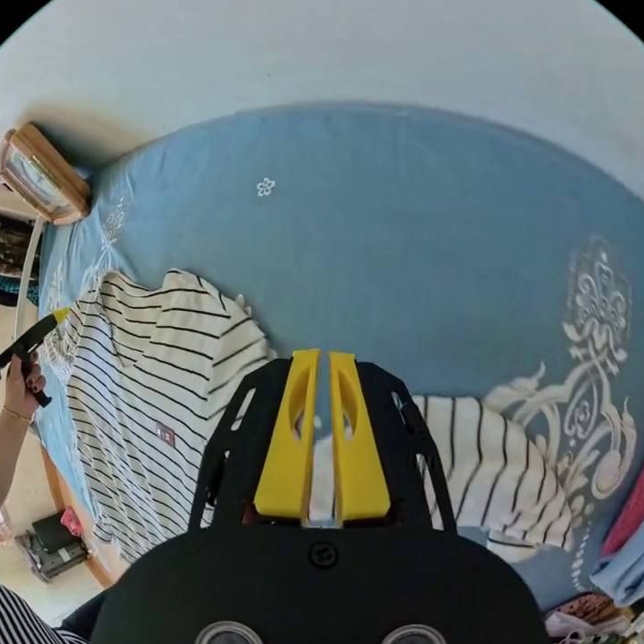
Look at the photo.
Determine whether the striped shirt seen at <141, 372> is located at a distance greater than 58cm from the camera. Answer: No.
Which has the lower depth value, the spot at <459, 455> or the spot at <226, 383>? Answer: The spot at <459, 455>.
